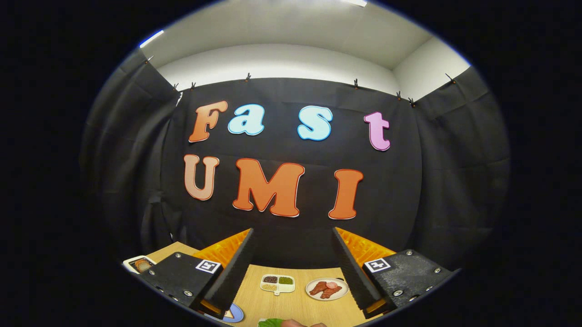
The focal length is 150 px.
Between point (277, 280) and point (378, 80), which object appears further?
point (378, 80)

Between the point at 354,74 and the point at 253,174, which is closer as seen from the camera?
the point at 253,174

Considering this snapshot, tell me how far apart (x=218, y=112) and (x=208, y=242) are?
0.976 meters

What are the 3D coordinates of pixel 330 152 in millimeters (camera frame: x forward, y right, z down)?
(714, 174, -96)

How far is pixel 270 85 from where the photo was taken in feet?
2.646

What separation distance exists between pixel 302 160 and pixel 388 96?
808mm

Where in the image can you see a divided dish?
(277, 284)

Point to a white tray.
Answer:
(139, 264)

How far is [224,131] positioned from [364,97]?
886 millimetres

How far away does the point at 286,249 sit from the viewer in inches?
26.80

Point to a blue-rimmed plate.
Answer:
(236,314)

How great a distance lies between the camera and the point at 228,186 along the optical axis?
2.406ft

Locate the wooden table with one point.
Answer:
(300, 309)

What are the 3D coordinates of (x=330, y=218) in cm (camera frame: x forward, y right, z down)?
(68.2, 17.4, 27.7)

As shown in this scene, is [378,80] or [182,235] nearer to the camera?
[182,235]

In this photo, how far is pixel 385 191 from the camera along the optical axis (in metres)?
0.679

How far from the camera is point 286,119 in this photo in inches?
29.58

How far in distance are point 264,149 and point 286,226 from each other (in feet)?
1.494

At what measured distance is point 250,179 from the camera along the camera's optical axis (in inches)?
28.32

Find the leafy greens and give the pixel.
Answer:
(271, 323)

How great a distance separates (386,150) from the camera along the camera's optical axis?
0.709m

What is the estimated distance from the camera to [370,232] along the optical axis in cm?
66.1
